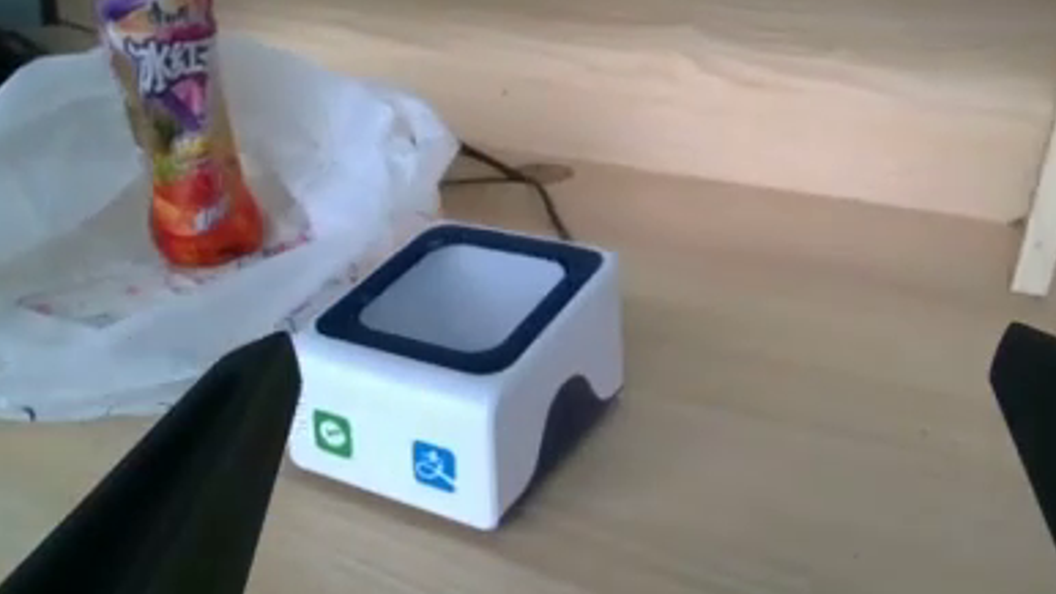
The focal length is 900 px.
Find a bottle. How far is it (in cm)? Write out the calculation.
Location: (192, 165)
Edge pixels: (124, 90), (218, 69)
Span in pixels = √((218 − 124)² + (90 − 69)²) = 96 px
Physical span ≈ 5.1 cm
Depth = focal length × physical span / span in pixels = 900 × 5.1 / 96 = 47.8 cm
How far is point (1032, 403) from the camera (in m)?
0.113
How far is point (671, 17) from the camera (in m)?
0.616
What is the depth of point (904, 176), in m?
0.591
